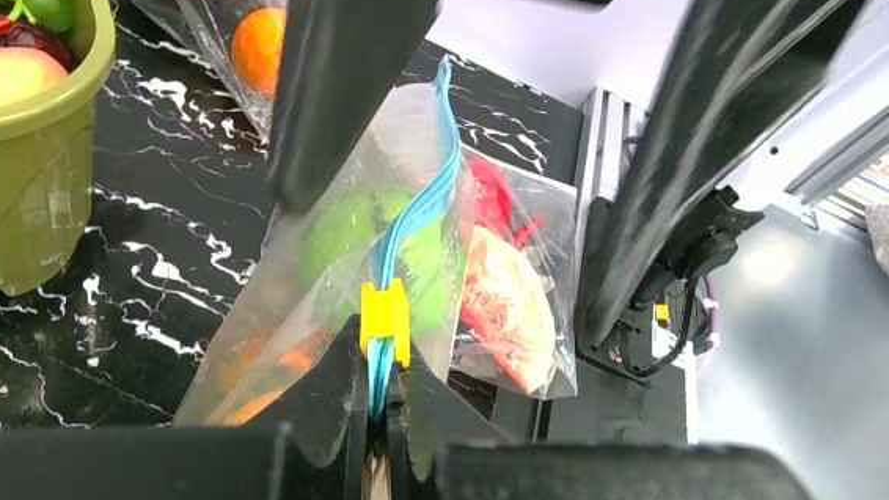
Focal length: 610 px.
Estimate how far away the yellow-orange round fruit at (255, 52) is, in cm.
49.1
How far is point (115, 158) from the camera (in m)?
0.467
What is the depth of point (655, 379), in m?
0.510
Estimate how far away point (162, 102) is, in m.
0.515
